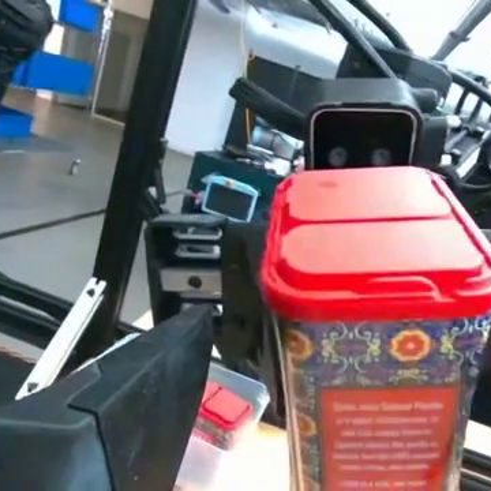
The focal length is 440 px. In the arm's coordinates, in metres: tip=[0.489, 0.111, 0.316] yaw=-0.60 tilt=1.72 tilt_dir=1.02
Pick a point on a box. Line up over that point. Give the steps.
Box: at (383, 268)
Where the gripper would land: (346, 323)
Offset right in the image ≈ -0.001 m
Offset up in the image ≈ -0.025 m, ignoring height (the point only appears above the landing spot because of the viewpoint)
Image right, in the arm's axes = (cos(yaw), sin(yaw)) = (cos(-0.60), sin(-0.60)) = (0.825, -0.565)
Image up, in the arm's axes = (-sin(yaw), cos(yaw)) = (0.565, 0.825)
Move = offset right * image right + offset up * image up = -0.001 * (0.825, -0.565) + (-0.025) * (0.565, 0.825) = (-0.015, -0.020) m
New position = tip + move = (0.489, 0.111) + (-0.015, -0.020) = (0.474, 0.091) m
Distance to move = sqrt((-0.015)^2 + (-0.020)^2) = 0.025 m
Lined up already (within 0.02 m)? 0.025 >= 0.02, so no
